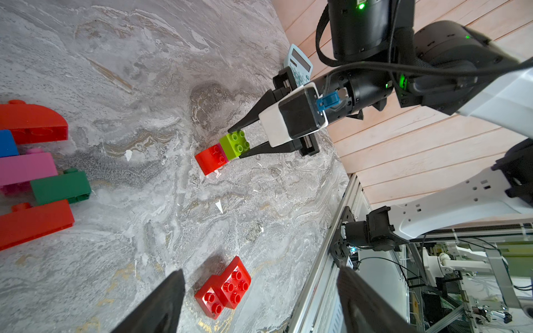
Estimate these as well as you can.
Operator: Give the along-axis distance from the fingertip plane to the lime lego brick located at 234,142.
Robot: About 7.1 in.
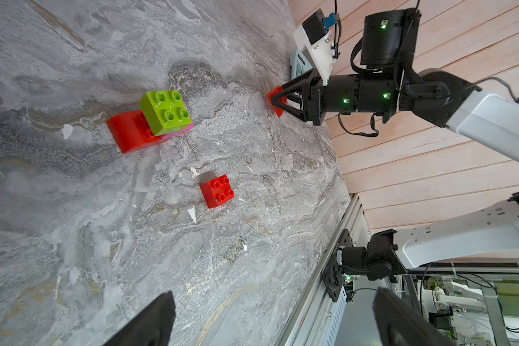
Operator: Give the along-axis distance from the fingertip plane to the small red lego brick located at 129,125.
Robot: About 5.4 in.
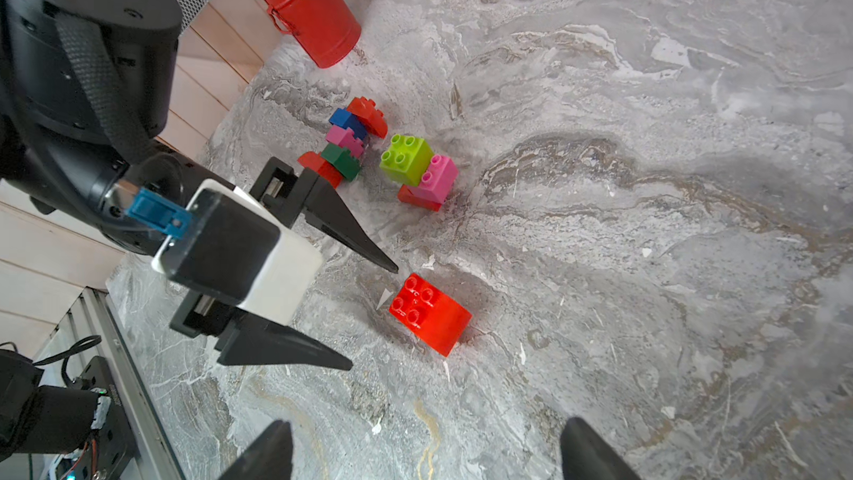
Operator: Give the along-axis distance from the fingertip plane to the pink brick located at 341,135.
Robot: About 13.5 in.
